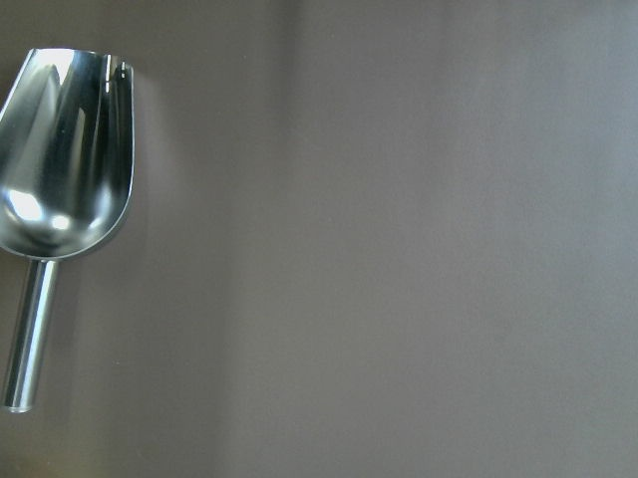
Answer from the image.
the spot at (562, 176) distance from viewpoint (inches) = 13.3
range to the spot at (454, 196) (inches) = 13.3
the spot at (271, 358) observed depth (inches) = 13.4
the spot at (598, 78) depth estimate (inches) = 13.2
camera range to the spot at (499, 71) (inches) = 13.1
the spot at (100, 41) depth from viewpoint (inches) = 12.8
